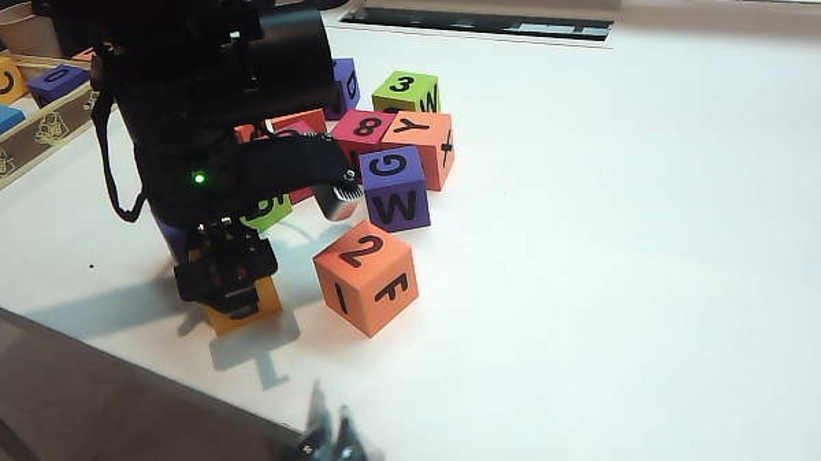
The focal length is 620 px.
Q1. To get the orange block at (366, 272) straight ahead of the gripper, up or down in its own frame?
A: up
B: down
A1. B

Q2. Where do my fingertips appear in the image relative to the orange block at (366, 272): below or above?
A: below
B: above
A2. A

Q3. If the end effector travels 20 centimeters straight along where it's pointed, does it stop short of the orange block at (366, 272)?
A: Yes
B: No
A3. A

